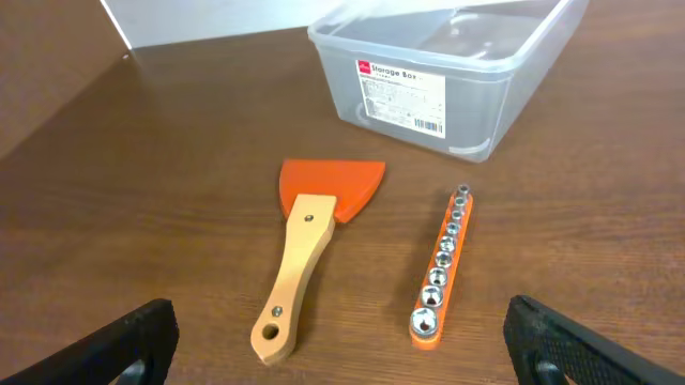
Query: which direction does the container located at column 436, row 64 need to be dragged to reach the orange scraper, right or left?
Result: left
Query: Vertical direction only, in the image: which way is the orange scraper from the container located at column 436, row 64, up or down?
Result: down
